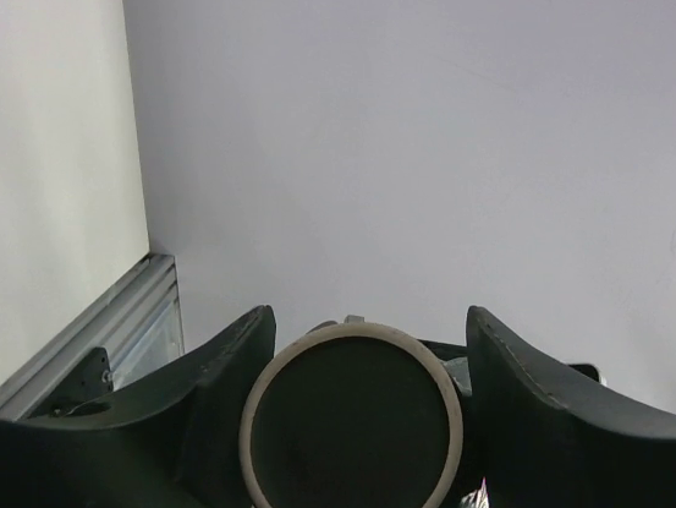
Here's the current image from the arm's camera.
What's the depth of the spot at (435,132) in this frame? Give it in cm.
61.9 centimetres
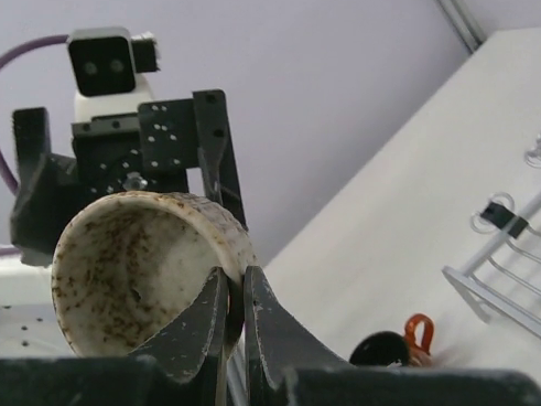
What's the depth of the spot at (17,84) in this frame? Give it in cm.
66.8 centimetres
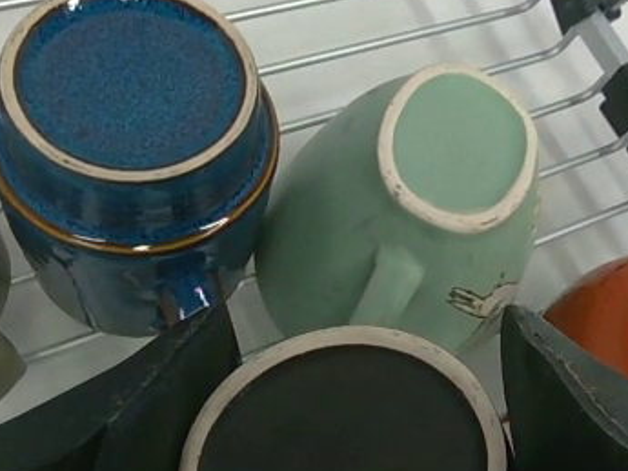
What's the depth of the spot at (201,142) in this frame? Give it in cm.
14.3 centimetres
